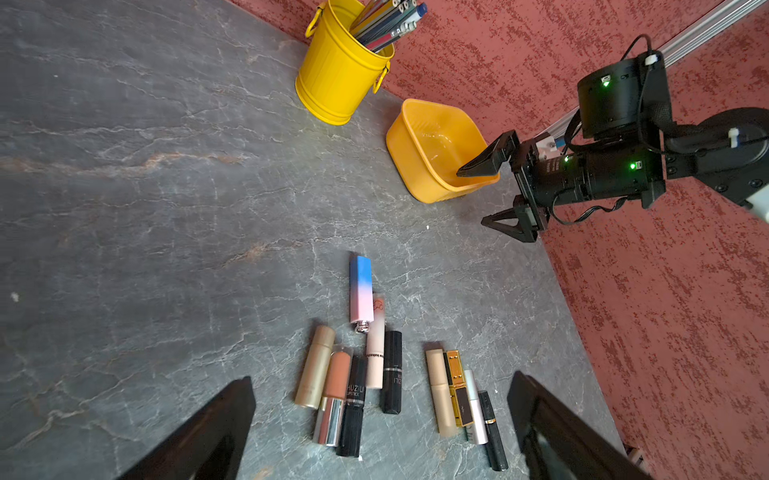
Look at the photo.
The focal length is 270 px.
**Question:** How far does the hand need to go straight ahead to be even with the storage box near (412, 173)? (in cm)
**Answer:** That'd be 36.3 cm.

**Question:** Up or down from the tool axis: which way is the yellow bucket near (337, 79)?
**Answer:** It's up.

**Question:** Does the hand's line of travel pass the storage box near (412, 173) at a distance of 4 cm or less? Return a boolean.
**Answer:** False

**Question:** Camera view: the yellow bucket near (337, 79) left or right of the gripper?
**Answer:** For the yellow bucket near (337, 79), it's left.

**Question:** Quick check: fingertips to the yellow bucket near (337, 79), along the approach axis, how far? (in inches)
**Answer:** 13.2 in forward.

